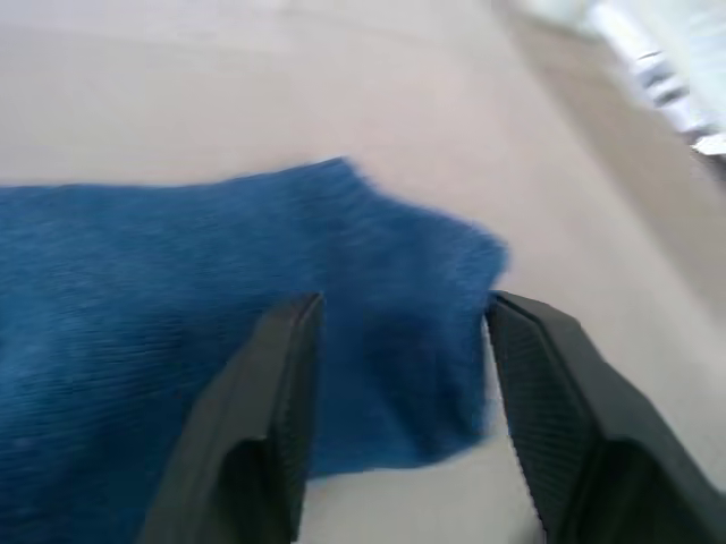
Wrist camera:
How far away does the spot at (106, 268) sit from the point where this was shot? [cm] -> 9.8cm
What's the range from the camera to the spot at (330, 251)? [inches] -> 4.9in
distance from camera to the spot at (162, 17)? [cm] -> 15.7cm
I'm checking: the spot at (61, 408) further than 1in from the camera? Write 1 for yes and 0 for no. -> 1
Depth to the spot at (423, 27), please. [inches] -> 10.3in
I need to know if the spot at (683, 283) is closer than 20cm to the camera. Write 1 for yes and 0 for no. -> 0
